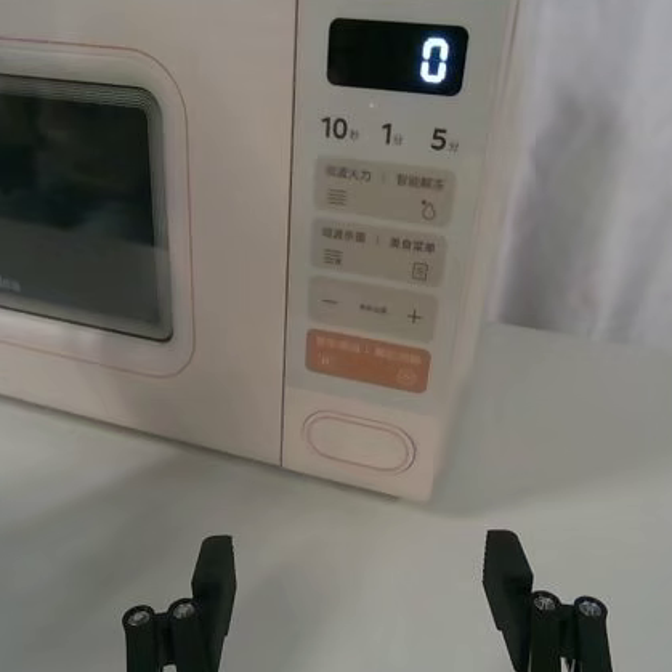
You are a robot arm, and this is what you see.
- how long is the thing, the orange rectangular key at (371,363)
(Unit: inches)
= 2.3
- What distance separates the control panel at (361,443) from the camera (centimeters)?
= 31.4
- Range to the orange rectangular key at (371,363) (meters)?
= 0.292
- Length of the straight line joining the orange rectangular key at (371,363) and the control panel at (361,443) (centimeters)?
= 4.6
